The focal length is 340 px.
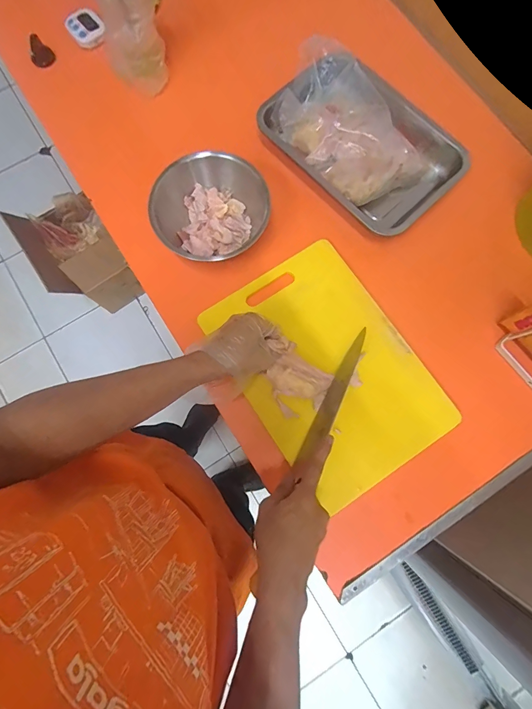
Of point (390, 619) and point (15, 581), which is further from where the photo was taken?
point (390, 619)

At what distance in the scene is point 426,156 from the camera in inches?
23.50

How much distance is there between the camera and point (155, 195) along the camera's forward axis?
511mm

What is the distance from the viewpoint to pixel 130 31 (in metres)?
0.559

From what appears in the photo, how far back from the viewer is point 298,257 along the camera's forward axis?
546 mm

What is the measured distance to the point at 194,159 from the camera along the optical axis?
1.649ft

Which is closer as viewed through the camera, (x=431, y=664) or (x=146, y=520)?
(x=146, y=520)

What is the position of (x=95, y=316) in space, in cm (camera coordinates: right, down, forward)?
(-72.4, -16.3, 145.5)

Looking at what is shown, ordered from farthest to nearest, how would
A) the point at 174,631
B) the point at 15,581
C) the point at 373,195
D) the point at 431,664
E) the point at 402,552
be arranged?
the point at 431,664 > the point at 373,195 > the point at 402,552 > the point at 174,631 > the point at 15,581

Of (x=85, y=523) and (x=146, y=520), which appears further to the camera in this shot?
(x=146, y=520)

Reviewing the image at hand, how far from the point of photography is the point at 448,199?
627 mm

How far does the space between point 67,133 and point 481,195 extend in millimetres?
834

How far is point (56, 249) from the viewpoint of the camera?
1166mm

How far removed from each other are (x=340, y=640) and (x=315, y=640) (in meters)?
0.100

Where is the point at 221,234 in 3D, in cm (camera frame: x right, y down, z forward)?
(-7.0, -18.9, 53.9)

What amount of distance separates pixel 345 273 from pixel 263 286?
0.130 metres

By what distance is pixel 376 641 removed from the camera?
1259 mm

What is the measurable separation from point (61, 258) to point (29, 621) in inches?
48.73

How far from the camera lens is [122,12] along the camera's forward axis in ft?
1.765

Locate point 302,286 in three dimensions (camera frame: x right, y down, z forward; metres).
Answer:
(0.057, -0.108, 0.544)

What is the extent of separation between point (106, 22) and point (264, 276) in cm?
48.1

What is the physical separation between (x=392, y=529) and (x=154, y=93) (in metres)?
0.830

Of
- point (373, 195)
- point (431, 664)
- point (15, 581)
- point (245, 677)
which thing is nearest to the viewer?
point (15, 581)
